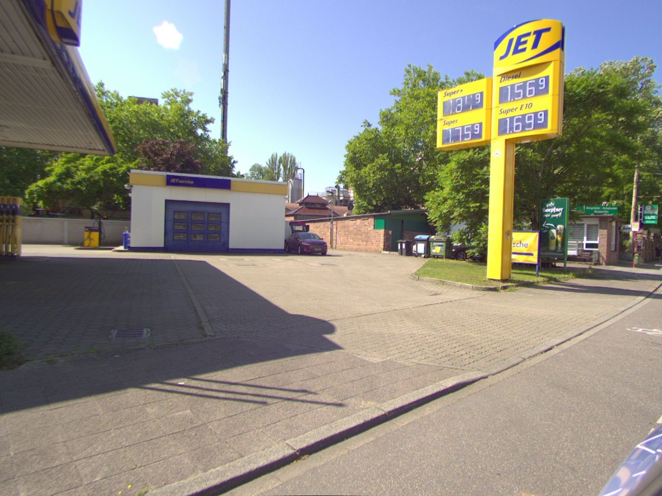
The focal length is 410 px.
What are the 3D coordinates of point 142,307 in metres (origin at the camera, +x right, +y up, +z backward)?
(-3.42, -1.04, -7.38)

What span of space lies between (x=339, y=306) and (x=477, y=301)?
3.63 m

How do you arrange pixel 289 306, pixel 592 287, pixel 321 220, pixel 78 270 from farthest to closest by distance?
pixel 321 220 → pixel 592 287 → pixel 78 270 → pixel 289 306

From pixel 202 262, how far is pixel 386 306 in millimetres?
10984

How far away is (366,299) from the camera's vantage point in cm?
981

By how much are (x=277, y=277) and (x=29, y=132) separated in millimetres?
11726

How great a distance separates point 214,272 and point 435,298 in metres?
7.38

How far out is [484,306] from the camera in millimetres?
9522

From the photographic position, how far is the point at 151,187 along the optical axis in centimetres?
2333

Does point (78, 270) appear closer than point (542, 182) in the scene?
Yes

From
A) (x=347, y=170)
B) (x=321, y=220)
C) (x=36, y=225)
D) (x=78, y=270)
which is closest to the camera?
(x=78, y=270)

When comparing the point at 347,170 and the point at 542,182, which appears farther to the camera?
the point at 347,170

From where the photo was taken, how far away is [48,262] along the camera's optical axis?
13.9 metres

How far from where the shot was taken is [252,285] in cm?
1108

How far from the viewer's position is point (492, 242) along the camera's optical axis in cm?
1374

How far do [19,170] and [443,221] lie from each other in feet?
123

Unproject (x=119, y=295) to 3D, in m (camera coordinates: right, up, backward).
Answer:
(-4.37, -0.95, -8.38)

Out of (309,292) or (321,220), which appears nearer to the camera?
(309,292)

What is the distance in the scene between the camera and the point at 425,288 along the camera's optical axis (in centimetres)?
1241

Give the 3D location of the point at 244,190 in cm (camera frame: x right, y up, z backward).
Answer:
(-539, 346, -2535)

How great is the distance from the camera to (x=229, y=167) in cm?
4679

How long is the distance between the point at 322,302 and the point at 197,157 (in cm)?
4034

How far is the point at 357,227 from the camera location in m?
37.3
